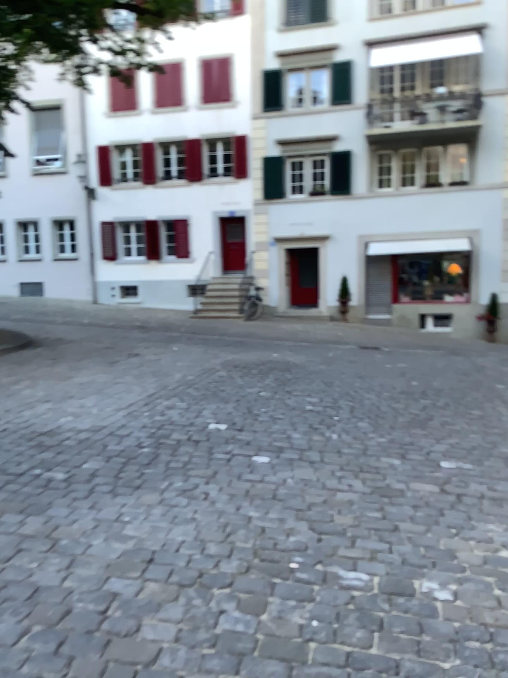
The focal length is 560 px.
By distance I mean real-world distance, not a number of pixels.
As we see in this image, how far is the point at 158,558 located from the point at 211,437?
78.9 inches

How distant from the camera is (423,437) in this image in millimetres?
4676

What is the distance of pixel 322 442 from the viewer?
4504 mm

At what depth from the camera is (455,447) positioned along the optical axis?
4402 mm

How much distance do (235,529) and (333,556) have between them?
1.76ft

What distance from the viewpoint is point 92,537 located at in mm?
2768

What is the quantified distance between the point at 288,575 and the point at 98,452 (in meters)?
2.05

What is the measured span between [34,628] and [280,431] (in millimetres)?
2910

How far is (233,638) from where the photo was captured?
80.3 inches

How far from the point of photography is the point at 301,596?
231 centimetres

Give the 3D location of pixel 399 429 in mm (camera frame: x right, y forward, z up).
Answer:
(1280, 4895, -851)

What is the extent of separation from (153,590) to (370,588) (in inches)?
35.9

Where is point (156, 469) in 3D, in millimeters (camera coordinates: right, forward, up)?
(-653, 3781, -925)

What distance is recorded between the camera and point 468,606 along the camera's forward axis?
7.40 ft

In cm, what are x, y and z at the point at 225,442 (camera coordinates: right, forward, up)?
(-22, 444, -88)

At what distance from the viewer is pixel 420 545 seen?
2.76 meters

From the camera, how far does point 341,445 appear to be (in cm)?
445
